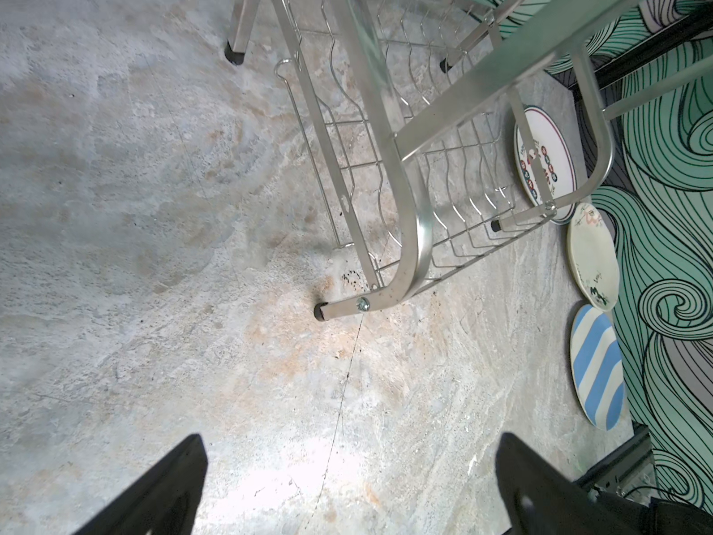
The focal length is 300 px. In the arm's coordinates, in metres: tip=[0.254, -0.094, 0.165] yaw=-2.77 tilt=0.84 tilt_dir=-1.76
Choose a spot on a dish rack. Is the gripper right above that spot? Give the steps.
Dish rack: at (403, 67)
Where the gripper would land: (240, 387)
Error right in the image ≈ 0.175 m
Error up in the image ≈ 0.356 m
Image right, in the arm's axes = (cos(yaw), sin(yaw)) = (cos(-2.77), sin(-2.77)) = (-0.932, -0.363)
Image up, in the arm's axes = (-sin(yaw), cos(yaw)) = (0.363, -0.932)
Move = error right × image right + error up × image up = 0.175 × (-0.932, -0.363) + 0.356 × (0.363, -0.932) = (-0.034, -0.395) m
Target = tip + move = (0.254, -0.094) + (-0.034, -0.395) = (0.220, -0.489) m
Distance to move = √((-0.034)² + (-0.395)²) = 0.396 m
Lined up (within 0.02 m)? 0.396 ≥ 0.02, so no
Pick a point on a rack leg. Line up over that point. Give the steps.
Rack leg: at (236, 39)
Where the gripper would land: (240, 387)
Error right in the image ≈ -0.027 m
Error up in the image ≈ 0.258 m
Image right, in the arm's axes = (cos(yaw), sin(yaw)) = (cos(-2.77), sin(-2.77)) = (-0.932, -0.363)
Image up, in the arm's axes = (-sin(yaw), cos(yaw)) = (0.363, -0.932)
Move = error right × image right + error up × image up = -0.027 × (-0.932, -0.363) + 0.258 × (0.363, -0.932) = (0.119, -0.231) m
Target = tip + move = (0.254, -0.094) + (0.119, -0.231) = (0.373, -0.325) m
Distance to move = √(0.119² + (-0.231)²) = 0.260 m
Already lined up (within 0.02 m)? 0.260 ≥ 0.02, so no
